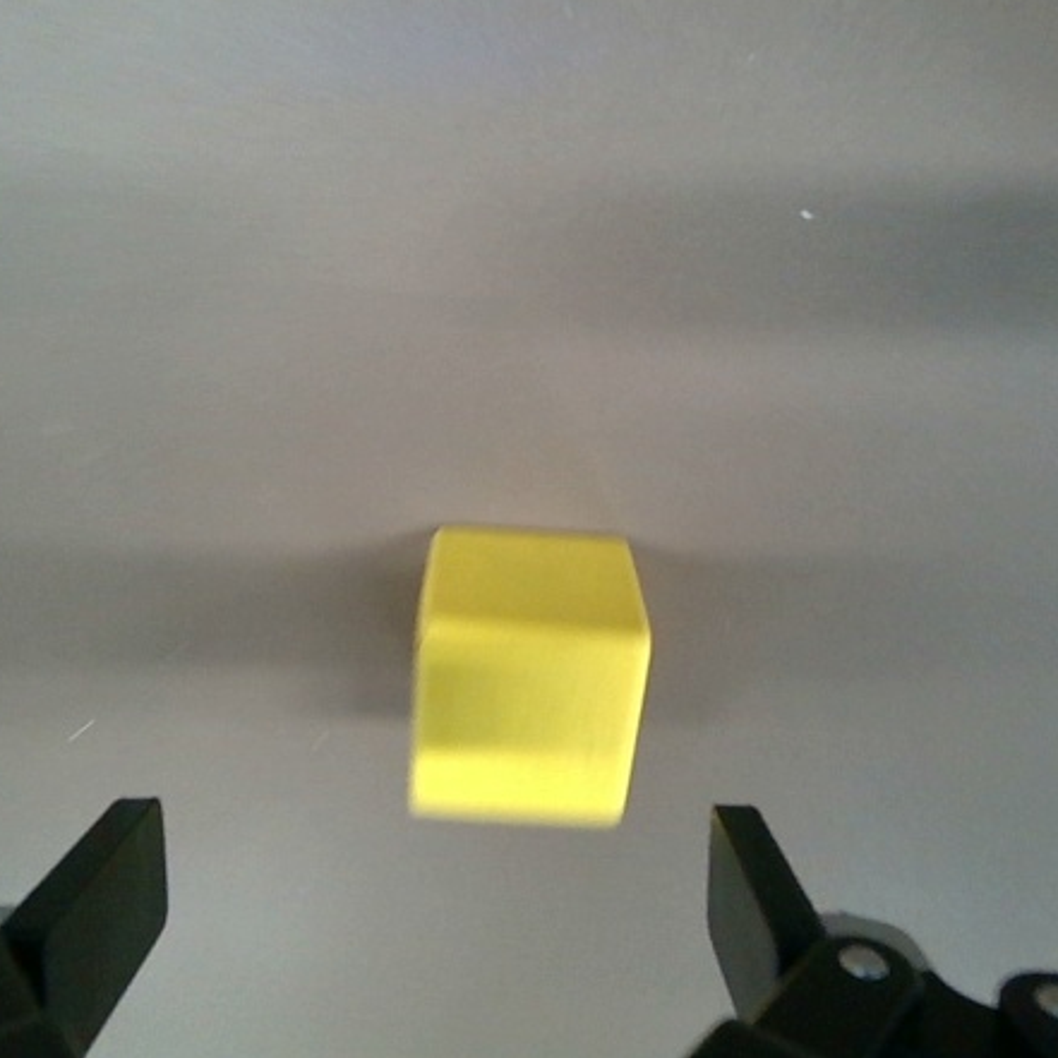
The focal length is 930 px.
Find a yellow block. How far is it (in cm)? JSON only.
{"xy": [531, 624], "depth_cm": 20.0}
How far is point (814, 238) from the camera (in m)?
0.213
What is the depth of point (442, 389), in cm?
22.6
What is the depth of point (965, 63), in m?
0.199
